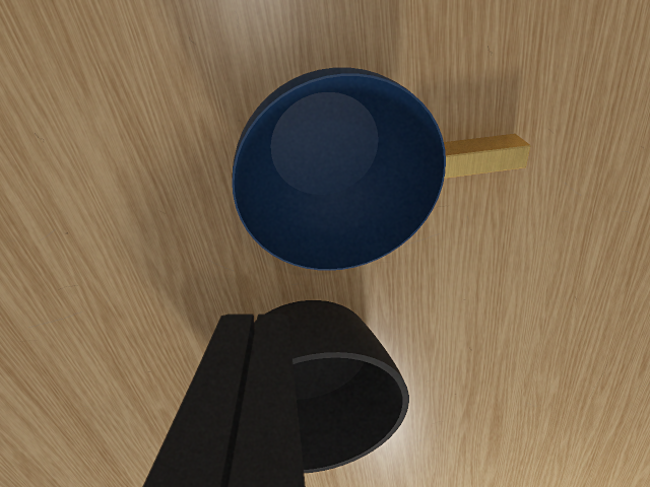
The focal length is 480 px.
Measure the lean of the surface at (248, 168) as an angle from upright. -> 30°.
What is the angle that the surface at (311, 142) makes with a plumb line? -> 90°.
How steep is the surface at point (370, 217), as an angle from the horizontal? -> 61°.
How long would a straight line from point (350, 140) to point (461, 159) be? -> 2.7 inches.
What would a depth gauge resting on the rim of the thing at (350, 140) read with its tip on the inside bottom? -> 1.9 inches.
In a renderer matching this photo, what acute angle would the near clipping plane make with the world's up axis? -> 54°.
